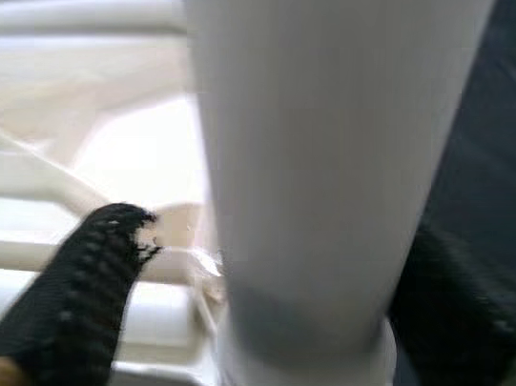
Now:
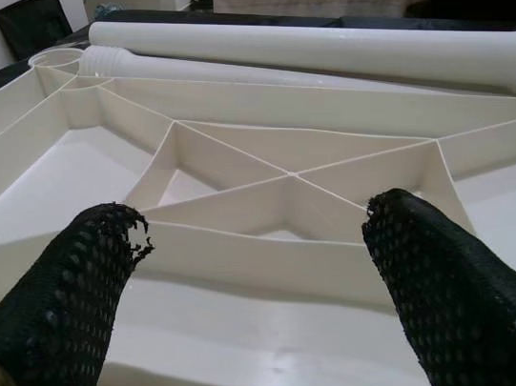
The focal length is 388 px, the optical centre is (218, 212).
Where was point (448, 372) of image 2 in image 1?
on the gripper
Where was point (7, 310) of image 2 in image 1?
on the gripper
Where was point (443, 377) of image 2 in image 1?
on the gripper
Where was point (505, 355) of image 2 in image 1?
on the gripper
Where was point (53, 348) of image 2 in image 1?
on the gripper
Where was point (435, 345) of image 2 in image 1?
on the gripper
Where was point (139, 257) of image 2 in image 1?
on the gripper
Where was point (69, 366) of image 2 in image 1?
on the gripper
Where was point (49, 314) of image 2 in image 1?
on the gripper
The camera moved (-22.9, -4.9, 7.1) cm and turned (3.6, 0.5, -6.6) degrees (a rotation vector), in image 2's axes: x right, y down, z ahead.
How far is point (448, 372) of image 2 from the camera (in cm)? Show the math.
In image 1: it moves with the camera, so can't triangulate
Depth ≈ 6.8 cm
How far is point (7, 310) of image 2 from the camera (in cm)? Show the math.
In image 1: it moves with the camera, so can't triangulate
Depth ≈ 6.2 cm
